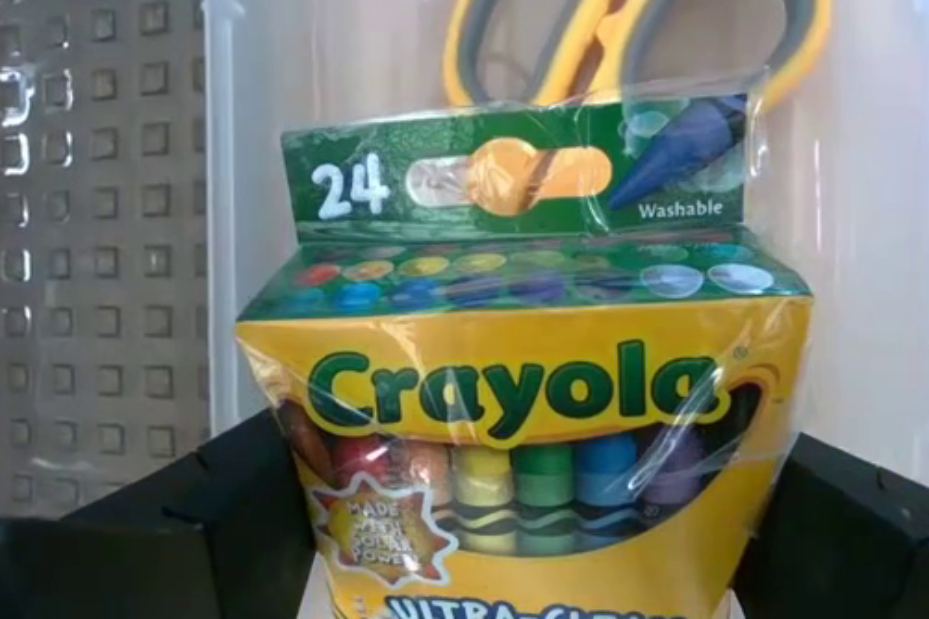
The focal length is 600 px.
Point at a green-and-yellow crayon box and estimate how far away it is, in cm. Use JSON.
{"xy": [529, 382], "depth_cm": 7.3}
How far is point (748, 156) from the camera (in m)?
0.087
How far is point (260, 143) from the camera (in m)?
0.161
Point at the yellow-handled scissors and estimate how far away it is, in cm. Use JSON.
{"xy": [625, 28], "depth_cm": 13.0}
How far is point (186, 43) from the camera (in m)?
0.166
